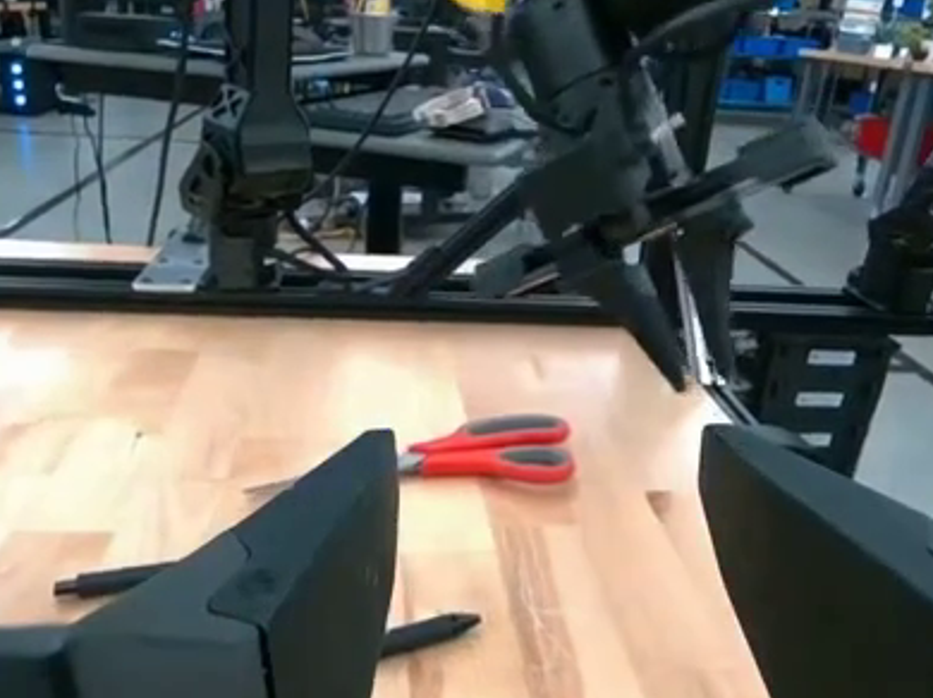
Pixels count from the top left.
In the picture from the camera on the wrist, what's the up/down difference between the red-handled scissors @ (479, 452) and the gripper's direction line? Measure in cm. down: 17.4
At what distance from the camera does the red-handled scissors @ (479, 452) appear? Measure in cm. Number only. 45.3
Which side of the fingers is the red-handled scissors @ (479, 452) on, and how far over? Measure in cm. left: 0.7
